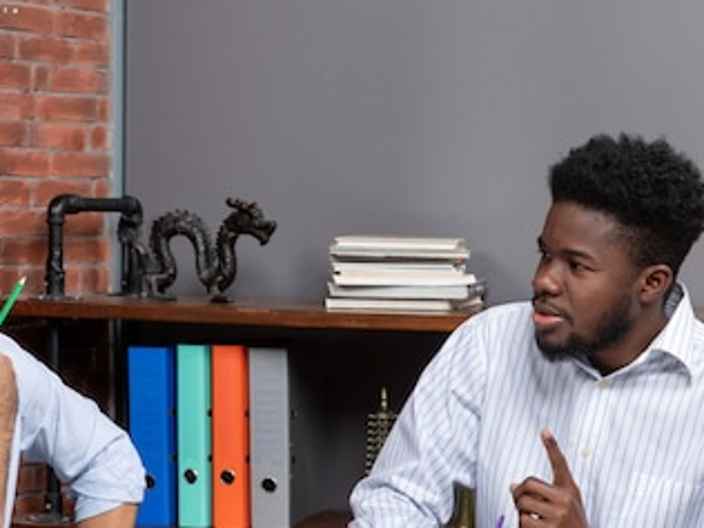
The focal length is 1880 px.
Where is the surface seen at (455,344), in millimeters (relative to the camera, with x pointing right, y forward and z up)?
(173, 3157, -134)

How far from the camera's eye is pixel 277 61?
14.0 feet

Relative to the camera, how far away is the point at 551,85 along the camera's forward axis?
13.3 ft

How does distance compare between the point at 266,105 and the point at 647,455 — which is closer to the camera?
the point at 647,455

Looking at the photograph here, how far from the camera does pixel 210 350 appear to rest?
394 centimetres

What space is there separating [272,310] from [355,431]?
1.66 ft

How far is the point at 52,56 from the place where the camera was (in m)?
4.22

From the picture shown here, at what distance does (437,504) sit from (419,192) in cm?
122

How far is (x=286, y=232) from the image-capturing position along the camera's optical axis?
4.26m

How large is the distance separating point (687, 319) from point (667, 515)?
329 millimetres

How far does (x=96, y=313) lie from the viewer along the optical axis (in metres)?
3.92

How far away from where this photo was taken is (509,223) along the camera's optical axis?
4.07m

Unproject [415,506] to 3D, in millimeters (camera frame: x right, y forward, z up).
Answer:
(102, 3006, -389)

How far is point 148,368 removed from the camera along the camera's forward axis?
157 inches

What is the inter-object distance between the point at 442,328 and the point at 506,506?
70 cm

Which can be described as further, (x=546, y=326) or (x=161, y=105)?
(x=161, y=105)

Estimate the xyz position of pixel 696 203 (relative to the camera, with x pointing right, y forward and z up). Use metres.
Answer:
(0.55, 3.04, 0.10)

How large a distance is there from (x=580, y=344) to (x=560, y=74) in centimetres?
122

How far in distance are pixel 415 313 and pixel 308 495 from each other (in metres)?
0.58

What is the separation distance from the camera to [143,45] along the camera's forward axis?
14.4ft

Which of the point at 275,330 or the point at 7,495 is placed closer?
the point at 7,495
